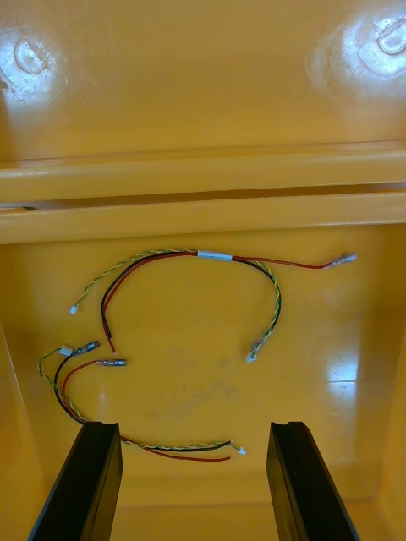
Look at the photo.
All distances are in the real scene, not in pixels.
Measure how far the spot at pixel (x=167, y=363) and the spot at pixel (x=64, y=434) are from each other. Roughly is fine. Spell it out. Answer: eleven centimetres
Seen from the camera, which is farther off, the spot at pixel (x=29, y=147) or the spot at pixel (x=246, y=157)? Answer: the spot at pixel (x=29, y=147)
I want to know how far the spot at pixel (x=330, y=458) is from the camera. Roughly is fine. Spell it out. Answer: twenty-nine centimetres
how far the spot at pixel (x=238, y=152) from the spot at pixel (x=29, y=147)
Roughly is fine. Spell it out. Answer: thirteen centimetres
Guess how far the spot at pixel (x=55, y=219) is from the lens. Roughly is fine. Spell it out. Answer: fifteen centimetres
